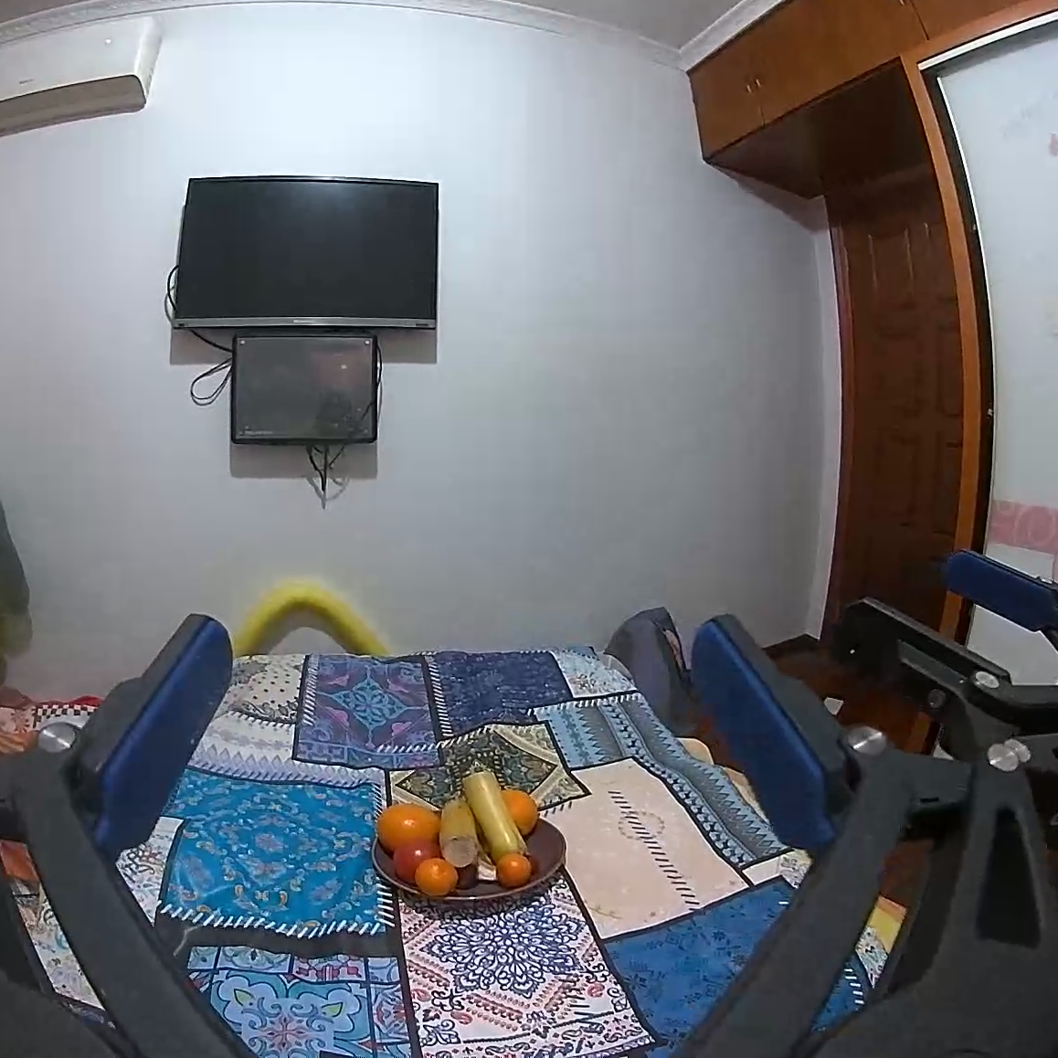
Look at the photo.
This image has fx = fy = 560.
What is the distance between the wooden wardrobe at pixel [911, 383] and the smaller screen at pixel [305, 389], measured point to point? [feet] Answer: 7
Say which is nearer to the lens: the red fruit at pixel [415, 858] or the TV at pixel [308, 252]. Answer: red fruit
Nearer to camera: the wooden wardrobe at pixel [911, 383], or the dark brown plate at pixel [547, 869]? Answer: dark brown plate
